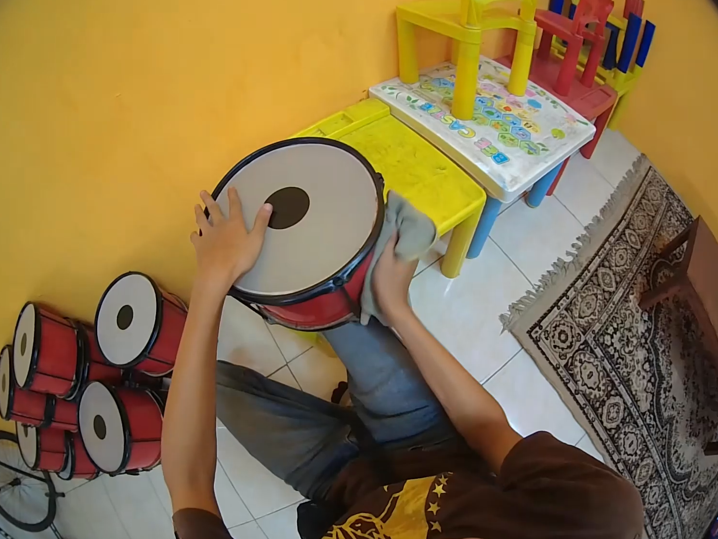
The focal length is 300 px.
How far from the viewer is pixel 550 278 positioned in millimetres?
860

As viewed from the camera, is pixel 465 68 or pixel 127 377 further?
pixel 127 377

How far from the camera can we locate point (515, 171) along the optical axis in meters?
0.549

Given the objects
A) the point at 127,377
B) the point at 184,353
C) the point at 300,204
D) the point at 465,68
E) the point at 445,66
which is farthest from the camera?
the point at 445,66

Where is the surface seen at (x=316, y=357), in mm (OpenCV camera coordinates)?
(-128, 266, 870)

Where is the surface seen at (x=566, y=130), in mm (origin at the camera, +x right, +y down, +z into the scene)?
(568, -384, 597)

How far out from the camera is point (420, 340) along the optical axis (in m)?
0.392

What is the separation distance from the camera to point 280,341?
89.3cm

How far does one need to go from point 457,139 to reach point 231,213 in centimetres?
50.7

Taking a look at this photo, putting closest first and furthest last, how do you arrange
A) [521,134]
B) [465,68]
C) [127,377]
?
[465,68], [521,134], [127,377]

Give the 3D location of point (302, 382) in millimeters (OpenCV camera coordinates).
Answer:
(-171, 345, 849)

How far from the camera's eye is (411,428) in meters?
0.407

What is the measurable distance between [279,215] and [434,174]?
1.207 feet

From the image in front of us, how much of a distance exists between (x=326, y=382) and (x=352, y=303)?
486 millimetres

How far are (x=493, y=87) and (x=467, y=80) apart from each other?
0.244 meters

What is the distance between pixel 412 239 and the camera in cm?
39.2

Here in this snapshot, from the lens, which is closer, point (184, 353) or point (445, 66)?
point (184, 353)

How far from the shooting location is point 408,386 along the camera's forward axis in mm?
445

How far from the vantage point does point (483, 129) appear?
618mm

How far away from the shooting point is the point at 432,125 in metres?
0.631

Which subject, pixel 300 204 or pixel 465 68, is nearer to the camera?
pixel 300 204

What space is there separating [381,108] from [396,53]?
204 millimetres

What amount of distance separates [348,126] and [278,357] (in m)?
0.702
